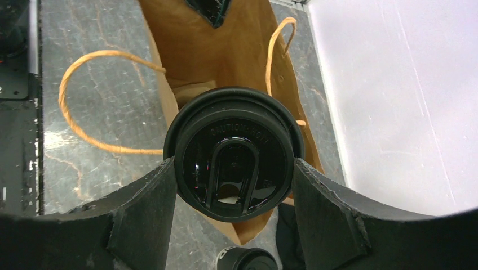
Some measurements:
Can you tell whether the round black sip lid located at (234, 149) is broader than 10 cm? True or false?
False
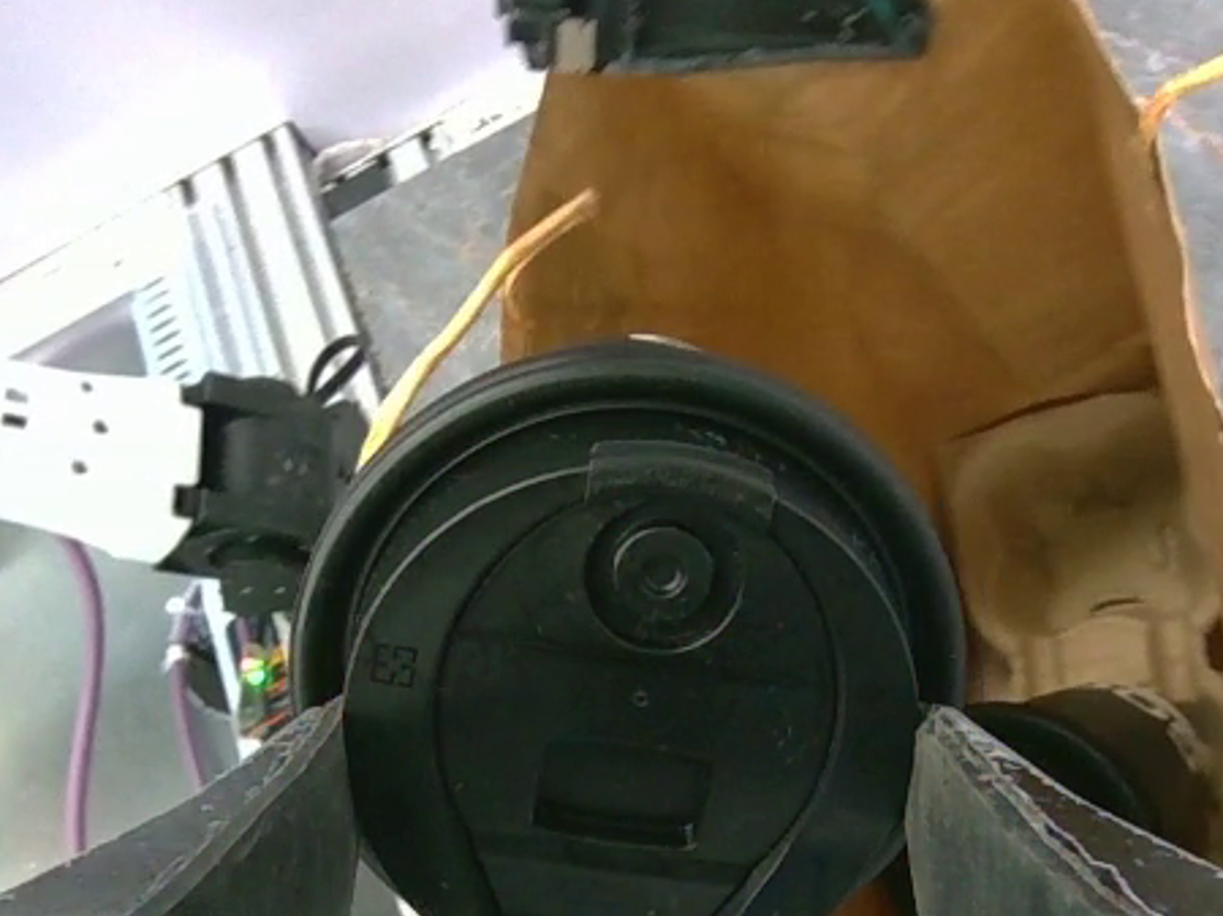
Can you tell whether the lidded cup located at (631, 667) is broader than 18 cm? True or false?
False
